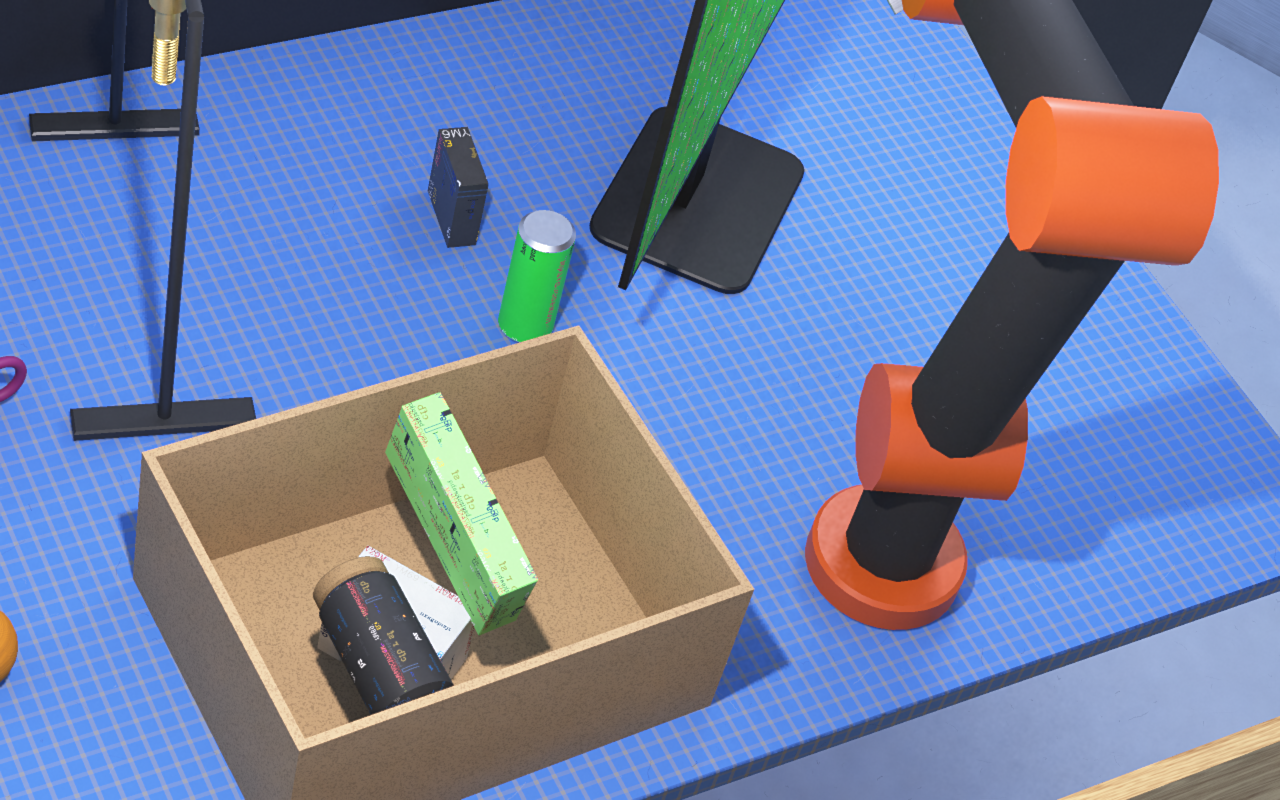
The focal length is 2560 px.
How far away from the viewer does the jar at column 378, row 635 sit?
2.00 m
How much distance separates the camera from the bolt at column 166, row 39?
2.04 m
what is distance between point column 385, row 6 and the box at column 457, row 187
0.32 m
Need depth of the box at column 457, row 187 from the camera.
2.41 m
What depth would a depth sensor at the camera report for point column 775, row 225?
2.57 m
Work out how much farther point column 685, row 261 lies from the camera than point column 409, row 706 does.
0.58 m
